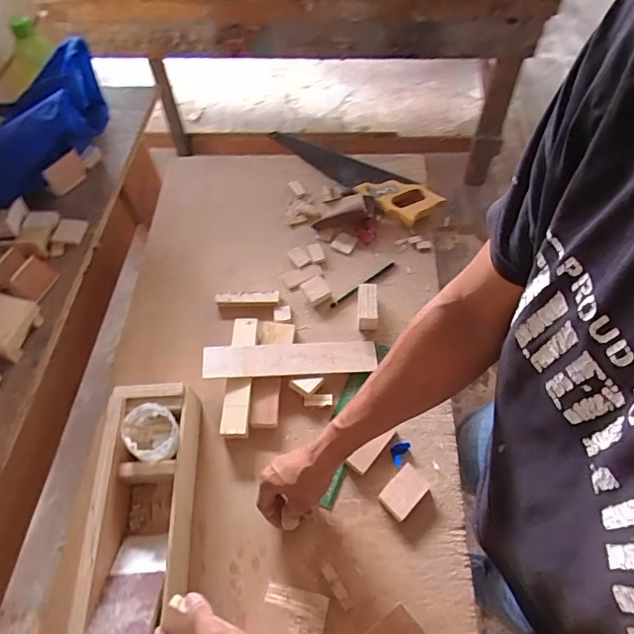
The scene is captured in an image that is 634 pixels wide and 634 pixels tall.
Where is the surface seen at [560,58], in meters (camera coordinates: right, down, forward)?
(1.129, -1.197, 2.219)

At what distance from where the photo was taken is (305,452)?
570 millimetres

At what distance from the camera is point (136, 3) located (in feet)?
4.626

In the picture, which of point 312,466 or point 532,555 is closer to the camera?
point 532,555

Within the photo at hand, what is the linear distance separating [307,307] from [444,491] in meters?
0.346

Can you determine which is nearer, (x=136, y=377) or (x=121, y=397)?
(x=121, y=397)

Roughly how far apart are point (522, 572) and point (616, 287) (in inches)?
11.34

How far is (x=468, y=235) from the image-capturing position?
179.2 centimetres

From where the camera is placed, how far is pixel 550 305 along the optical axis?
31.4 cm

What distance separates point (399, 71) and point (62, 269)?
6.802ft

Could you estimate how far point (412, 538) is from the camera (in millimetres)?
615

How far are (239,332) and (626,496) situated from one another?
56.7cm

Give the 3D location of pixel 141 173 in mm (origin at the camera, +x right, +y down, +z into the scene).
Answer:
(-425, -347, 1160)

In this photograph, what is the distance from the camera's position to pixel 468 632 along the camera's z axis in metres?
0.560

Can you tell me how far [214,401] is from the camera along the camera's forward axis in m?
0.716

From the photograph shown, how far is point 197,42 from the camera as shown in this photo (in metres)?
1.515

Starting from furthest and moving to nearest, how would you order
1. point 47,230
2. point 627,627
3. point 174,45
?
1. point 174,45
2. point 47,230
3. point 627,627

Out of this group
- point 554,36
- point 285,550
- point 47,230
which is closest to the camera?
point 285,550

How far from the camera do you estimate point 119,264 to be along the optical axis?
43.40 inches

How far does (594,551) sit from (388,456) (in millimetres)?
373

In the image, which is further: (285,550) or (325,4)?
(325,4)

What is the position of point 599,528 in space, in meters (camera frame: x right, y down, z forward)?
(0.175, 0.132, 0.297)

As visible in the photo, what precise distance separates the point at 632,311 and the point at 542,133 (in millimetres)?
149
